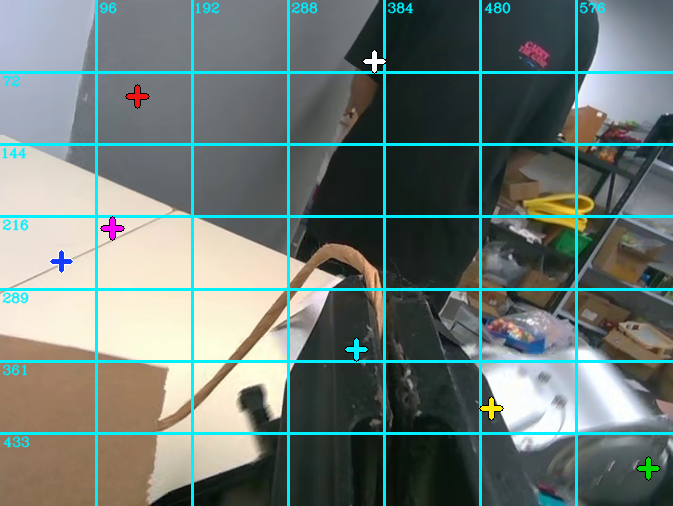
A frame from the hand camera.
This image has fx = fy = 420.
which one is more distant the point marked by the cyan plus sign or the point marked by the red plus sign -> point marked by the red plus sign
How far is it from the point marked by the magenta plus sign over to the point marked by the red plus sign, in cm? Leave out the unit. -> 52.8
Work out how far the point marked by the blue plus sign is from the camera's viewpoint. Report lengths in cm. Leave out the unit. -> 39.7
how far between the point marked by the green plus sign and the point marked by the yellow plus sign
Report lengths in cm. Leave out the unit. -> 19.1
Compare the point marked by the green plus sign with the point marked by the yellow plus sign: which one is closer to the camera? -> point marked by the yellow plus sign
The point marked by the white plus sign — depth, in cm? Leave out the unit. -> 84.0
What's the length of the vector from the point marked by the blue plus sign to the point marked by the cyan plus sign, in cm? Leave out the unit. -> 42.6
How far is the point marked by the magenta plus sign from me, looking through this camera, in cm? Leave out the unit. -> 48.9
